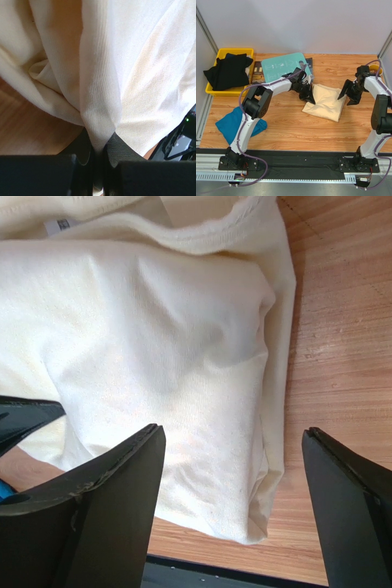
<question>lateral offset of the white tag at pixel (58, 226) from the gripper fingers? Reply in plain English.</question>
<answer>Close to 3.2 inches left.</answer>
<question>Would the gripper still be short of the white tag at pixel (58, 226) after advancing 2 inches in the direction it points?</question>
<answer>yes</answer>
